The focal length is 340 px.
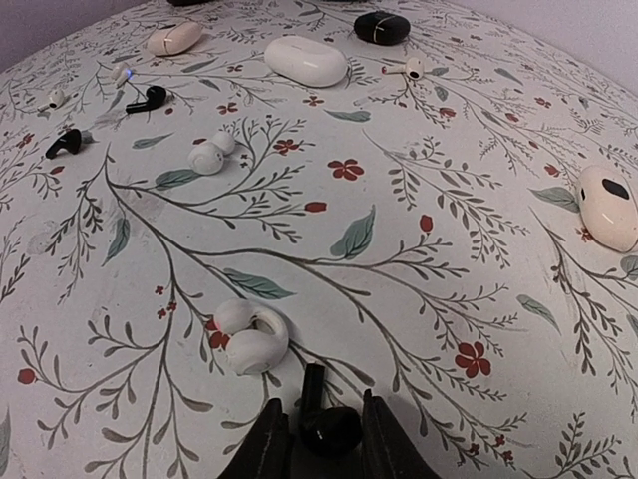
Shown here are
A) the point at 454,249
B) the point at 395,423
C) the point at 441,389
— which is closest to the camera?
the point at 395,423

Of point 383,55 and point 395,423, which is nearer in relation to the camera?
point 395,423

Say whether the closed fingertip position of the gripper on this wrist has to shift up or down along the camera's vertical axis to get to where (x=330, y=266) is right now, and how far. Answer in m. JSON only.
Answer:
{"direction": "up", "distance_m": 0.041}

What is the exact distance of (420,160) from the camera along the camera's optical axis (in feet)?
0.560

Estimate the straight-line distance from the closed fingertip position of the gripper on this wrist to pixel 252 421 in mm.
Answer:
23

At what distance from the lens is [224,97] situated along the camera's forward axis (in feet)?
0.687

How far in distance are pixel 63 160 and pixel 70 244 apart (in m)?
0.083

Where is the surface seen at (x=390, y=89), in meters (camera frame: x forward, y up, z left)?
(0.218, 0.103, -0.048)

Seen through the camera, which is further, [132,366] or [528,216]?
[528,216]

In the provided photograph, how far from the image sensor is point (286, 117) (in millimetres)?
193

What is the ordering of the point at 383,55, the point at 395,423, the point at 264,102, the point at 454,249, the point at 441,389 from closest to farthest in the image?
the point at 395,423 → the point at 441,389 → the point at 454,249 → the point at 264,102 → the point at 383,55

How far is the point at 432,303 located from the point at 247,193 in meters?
0.094

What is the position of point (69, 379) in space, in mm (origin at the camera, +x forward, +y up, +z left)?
(97, -54, 95)

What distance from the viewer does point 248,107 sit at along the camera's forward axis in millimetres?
200

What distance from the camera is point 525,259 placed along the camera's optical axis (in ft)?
0.437

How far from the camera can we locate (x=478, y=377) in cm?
10.3

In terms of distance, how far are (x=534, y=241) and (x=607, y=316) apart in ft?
0.170

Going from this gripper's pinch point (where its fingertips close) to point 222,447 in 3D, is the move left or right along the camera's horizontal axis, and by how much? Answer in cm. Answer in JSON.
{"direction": "left", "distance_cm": 3.2}

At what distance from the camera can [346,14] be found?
333mm

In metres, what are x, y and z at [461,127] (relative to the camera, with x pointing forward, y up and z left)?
(0.192, 0.069, -0.088)

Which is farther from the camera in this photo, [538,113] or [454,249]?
[538,113]

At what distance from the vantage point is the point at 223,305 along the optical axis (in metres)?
0.108

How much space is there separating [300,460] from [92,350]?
0.284 ft

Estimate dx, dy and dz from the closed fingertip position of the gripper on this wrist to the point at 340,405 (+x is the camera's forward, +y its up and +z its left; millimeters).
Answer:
(6, -1, -5)

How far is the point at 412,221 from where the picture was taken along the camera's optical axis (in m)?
0.145

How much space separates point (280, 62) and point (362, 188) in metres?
0.120

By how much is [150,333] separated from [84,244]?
6.3cm
